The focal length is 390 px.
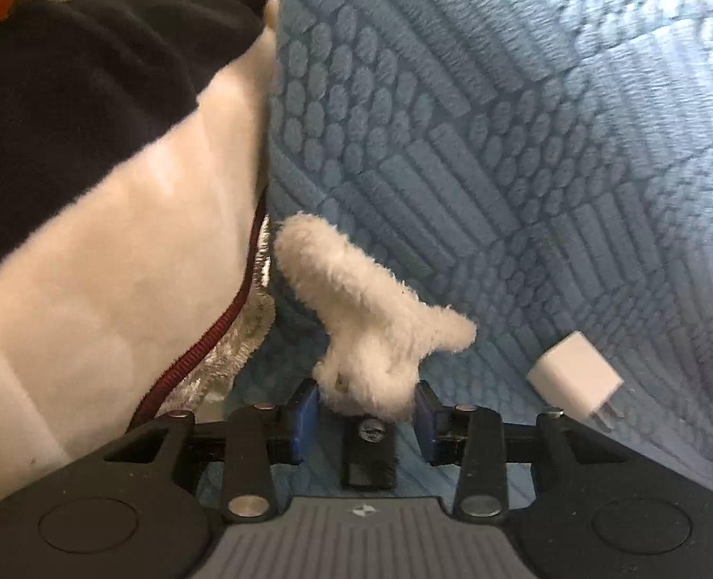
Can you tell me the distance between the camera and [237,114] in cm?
13.1

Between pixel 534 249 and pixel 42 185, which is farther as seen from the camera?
pixel 534 249

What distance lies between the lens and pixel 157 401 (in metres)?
0.111

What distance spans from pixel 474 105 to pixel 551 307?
0.119 meters

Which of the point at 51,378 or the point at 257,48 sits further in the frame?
the point at 257,48

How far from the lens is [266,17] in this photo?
14.1 cm

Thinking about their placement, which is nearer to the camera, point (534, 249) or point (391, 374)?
point (391, 374)

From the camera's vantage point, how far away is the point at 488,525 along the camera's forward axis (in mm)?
56

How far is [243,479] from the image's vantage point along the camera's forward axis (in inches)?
2.66

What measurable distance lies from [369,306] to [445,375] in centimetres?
8.9

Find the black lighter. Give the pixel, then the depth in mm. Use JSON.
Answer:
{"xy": [370, 454], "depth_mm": 167}

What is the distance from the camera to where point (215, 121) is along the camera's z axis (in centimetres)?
11.9

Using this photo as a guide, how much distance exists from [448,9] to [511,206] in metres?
0.090

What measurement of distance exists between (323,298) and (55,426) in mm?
100

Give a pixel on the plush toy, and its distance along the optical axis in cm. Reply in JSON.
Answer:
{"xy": [104, 283], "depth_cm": 8.1}

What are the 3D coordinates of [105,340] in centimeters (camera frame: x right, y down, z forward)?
(-6.3, 1.2, 8.4)

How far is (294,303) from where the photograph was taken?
19.7 centimetres

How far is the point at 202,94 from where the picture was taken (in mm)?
113

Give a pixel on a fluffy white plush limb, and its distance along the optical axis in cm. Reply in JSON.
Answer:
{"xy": [367, 330], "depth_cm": 14.4}

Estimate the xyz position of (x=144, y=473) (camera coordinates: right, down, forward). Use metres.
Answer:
(-0.043, 0.036, 0.064)
